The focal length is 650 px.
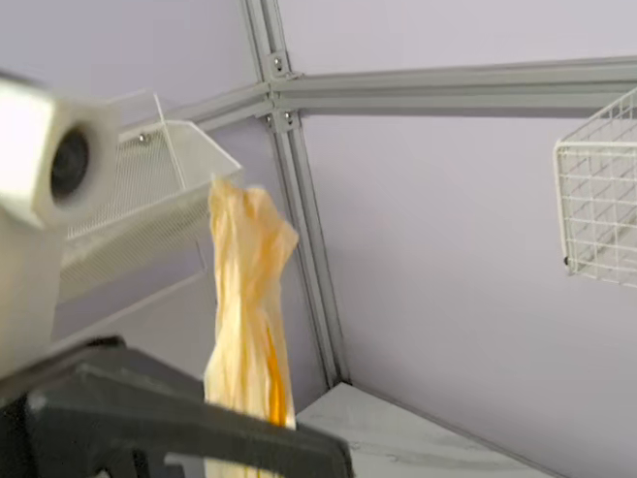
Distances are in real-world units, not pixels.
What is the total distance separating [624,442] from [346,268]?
1.291ft

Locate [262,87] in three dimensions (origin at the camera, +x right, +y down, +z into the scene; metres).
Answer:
(-0.068, -0.171, 0.816)

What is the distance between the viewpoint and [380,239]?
31.51 inches

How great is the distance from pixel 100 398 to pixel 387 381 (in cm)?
75.4

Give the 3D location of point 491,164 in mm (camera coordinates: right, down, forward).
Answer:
(168, -66, 636)

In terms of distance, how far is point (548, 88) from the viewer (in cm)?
53.3

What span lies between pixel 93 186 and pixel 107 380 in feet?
0.162

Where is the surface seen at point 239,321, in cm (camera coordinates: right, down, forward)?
(-2.1, 2.1, 17.2)

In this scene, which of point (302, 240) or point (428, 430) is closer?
point (428, 430)

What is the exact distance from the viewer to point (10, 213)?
0.165m

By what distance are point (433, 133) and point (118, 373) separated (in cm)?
54.5

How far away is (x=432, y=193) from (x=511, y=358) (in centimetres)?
18.8

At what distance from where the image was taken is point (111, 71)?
2.349 ft

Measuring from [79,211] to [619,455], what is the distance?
0.615 metres

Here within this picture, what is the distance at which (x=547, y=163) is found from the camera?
58.8cm

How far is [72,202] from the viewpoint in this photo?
17.5 cm

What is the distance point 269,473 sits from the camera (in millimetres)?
170

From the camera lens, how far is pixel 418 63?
0.658 meters

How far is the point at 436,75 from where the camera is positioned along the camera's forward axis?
0.614 m
